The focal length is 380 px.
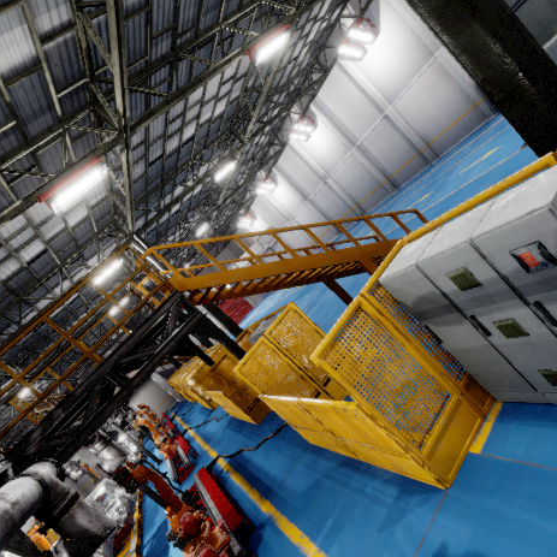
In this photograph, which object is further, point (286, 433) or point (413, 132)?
point (413, 132)

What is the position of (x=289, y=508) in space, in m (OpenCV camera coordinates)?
(0.20, 4.08, 6.52)

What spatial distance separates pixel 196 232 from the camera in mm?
26044

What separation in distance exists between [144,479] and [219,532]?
1.68 metres

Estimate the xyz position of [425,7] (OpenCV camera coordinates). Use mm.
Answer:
(1396, -2530, 3768)

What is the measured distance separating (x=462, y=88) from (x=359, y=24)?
6.16 m

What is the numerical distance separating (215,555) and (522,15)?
11700 millimetres

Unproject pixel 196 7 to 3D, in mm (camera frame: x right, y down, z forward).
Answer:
(-2139, -7154, 10983)

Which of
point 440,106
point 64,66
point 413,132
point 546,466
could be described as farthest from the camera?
point 413,132

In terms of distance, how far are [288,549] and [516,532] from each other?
3.69m

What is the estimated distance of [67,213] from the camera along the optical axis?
1356 cm

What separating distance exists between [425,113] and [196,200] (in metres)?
14.7

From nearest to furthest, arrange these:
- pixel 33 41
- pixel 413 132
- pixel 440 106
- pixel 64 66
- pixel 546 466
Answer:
pixel 546 466 < pixel 33 41 < pixel 64 66 < pixel 440 106 < pixel 413 132

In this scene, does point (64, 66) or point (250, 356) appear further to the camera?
point (64, 66)

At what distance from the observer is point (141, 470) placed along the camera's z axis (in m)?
6.81

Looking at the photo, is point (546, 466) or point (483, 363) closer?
point (546, 466)

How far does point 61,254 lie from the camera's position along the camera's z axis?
15770 mm

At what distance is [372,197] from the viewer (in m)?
28.1

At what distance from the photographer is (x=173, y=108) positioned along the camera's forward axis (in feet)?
46.6

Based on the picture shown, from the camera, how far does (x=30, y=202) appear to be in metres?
9.24

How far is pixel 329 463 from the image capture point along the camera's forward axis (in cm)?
661

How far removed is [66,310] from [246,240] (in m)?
27.2

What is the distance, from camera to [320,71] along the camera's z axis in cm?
2340
